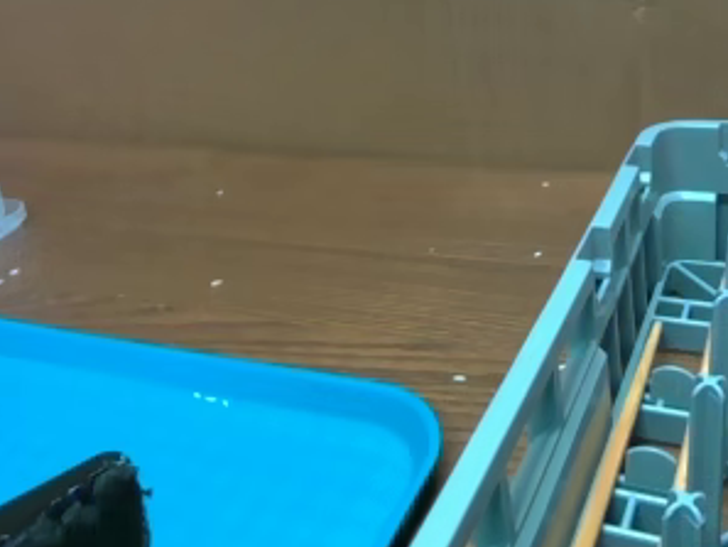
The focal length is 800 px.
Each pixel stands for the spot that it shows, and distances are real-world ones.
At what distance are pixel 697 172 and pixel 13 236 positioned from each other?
524 mm

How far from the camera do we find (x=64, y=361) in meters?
0.490

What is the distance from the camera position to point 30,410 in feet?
1.503

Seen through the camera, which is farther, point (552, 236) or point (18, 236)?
point (18, 236)

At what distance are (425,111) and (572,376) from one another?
0.418 m

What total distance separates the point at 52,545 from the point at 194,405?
0.356 meters

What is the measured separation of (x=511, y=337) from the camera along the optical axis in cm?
44.1

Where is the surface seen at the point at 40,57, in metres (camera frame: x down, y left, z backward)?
(-0.221, 0.321, -0.866)

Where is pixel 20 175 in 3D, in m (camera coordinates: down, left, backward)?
(-0.095, 0.314, -0.815)

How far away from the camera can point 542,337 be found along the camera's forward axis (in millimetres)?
262

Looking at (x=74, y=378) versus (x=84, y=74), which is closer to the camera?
(x=74, y=378)

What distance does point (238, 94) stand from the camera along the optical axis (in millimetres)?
761

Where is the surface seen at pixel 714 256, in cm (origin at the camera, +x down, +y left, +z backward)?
(-0.9, -20.1, -43.1)

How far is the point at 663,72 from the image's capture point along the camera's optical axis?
0.551m

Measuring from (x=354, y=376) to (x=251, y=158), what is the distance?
37.7 centimetres

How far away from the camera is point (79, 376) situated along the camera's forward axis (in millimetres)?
480

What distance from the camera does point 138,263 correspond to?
603mm

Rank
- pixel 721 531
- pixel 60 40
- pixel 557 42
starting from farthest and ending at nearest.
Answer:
pixel 60 40 > pixel 557 42 > pixel 721 531

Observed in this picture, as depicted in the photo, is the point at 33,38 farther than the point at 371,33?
Yes

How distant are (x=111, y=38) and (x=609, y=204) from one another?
2.017 feet

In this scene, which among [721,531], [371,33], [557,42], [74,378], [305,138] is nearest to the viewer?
[721,531]

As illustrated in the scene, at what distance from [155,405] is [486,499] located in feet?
0.861

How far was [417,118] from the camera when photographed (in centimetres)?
67.6
